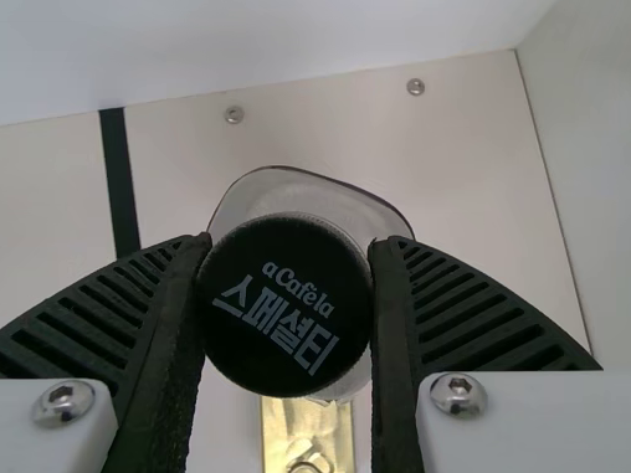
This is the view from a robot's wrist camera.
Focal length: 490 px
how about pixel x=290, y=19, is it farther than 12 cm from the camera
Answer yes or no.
yes

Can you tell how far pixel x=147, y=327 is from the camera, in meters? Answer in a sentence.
The estimated depth of pixel x=147, y=327 from the camera is 0.085 m.

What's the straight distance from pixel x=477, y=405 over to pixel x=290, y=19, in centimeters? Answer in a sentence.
distance from pixel x=477, y=405 to pixel x=290, y=19 is roughly 27.7 cm

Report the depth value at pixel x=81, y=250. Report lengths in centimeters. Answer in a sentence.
Pixel x=81, y=250 is at a depth of 34.7 cm.

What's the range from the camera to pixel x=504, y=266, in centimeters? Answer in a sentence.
Measured from the camera, pixel x=504, y=266 is 35.0 cm away.

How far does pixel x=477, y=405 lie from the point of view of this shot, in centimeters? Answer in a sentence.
The depth of pixel x=477, y=405 is 6.1 cm.

